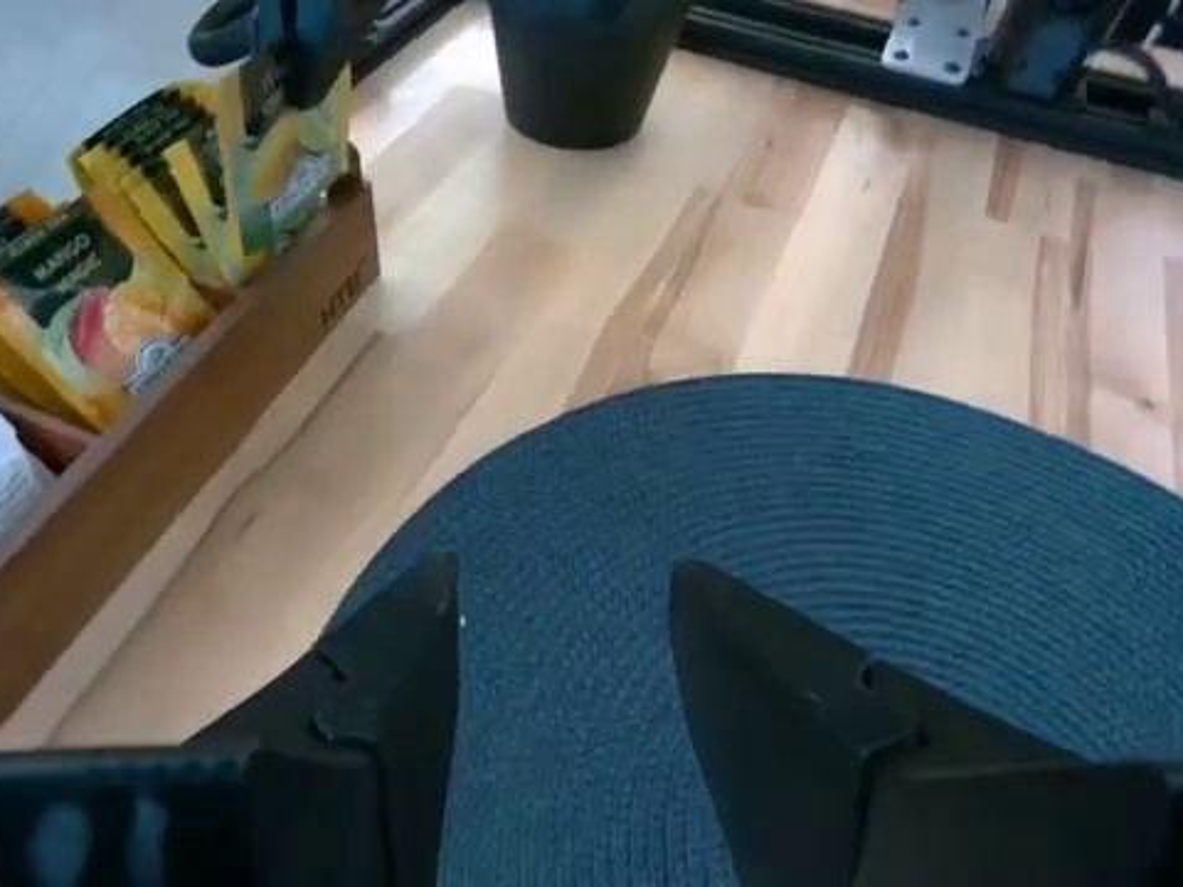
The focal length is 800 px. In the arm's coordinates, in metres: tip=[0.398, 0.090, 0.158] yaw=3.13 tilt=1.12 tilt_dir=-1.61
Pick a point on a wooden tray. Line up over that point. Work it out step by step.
Wooden tray: at (176, 422)
Going straight down, the gripper lands: below the image
Offset right in the image ~ -0.115 m
Offset up in the image ~ 0.129 m
Image right, in the arm's axes = (cos(yaw), sin(yaw)) = (cos(3.13), sin(3.13)) = (-1.000, 0.012)
Image up, in the arm's axes = (-sin(yaw), cos(yaw)) = (-0.012, -1.000)
Move = offset right * image right + offset up * image up = -0.115 * (-1.000, 0.012) + 0.129 * (-0.012, -1.000) = (0.113, -0.130) m
Goal = tip + move = (0.398, 0.090) + (0.113, -0.130) = (0.511, -0.040) m
Distance to move = sqrt(0.113**2 + (-0.130)**2) = 0.172 m
Lined up to begin with (within 0.02 m)? 0.172 >= 0.02, so no
